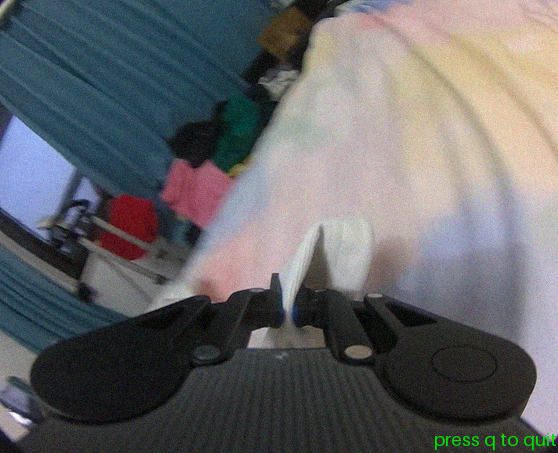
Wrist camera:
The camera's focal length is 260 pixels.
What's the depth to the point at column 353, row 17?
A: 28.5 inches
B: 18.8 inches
B
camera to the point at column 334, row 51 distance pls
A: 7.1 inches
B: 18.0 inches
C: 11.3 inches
B
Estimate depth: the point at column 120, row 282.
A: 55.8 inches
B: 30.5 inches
A
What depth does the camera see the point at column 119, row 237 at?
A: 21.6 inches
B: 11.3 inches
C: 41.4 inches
C
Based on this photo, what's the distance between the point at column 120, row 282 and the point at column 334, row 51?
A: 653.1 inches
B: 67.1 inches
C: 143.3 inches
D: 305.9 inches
B
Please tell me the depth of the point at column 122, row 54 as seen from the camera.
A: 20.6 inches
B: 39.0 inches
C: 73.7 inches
B
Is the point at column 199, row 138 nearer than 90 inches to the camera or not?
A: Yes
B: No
A
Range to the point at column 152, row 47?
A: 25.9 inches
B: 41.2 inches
B
